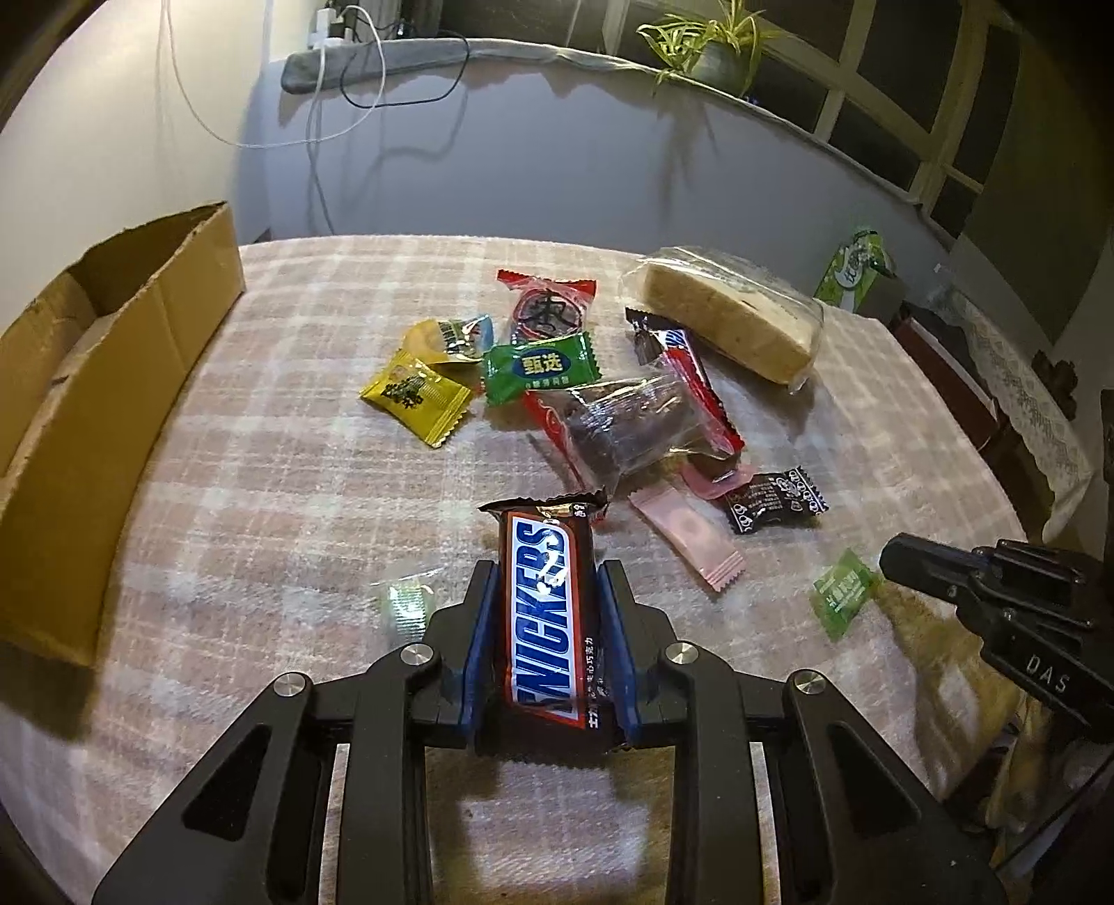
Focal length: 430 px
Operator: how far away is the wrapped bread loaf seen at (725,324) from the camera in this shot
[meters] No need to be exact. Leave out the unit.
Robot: 0.21
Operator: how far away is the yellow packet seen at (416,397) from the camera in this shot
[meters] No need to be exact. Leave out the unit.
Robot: 0.17
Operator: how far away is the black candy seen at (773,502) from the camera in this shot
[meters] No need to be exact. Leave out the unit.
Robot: 0.16
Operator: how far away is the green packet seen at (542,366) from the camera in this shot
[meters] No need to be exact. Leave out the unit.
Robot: 0.17
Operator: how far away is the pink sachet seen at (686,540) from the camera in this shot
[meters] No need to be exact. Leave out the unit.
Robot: 0.15
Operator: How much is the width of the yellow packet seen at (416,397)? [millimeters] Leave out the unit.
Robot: 25
